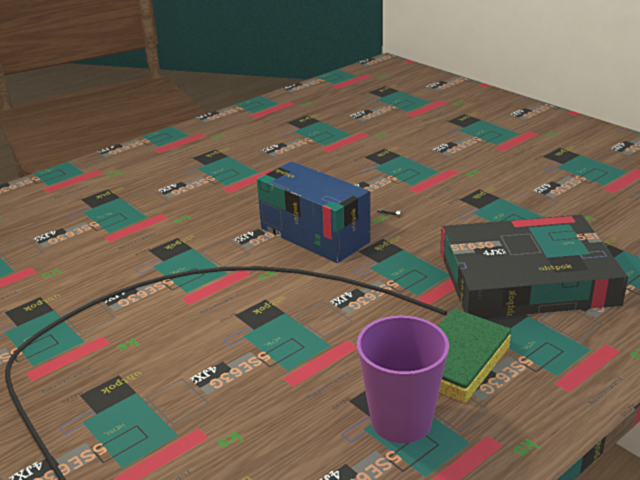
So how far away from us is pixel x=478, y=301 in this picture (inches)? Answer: Approx. 34.4 in.
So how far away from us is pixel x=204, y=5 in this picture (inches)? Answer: Approx. 130.1 in.
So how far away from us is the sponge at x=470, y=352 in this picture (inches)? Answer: Approx. 31.5 in.
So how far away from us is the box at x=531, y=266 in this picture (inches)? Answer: Approx. 35.3 in.
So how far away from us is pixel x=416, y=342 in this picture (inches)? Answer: Approx. 29.4 in.
